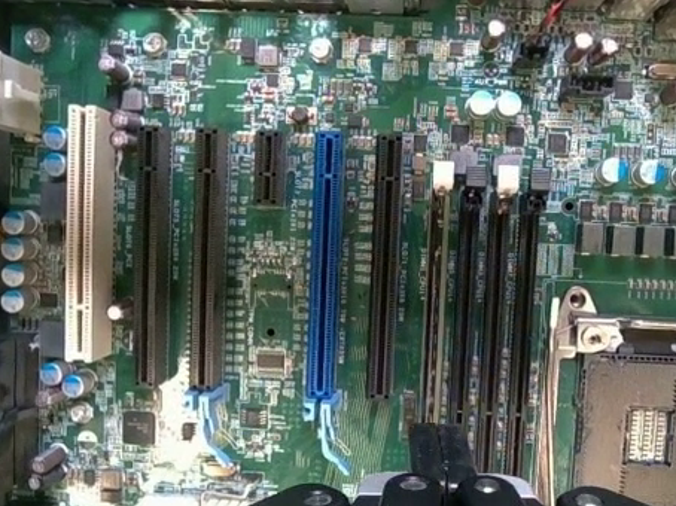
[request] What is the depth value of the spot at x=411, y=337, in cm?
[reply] approx. 20.3 cm
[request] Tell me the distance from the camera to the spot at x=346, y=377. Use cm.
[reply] approx. 20.7 cm
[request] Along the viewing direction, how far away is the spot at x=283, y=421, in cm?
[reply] approx. 21.0 cm
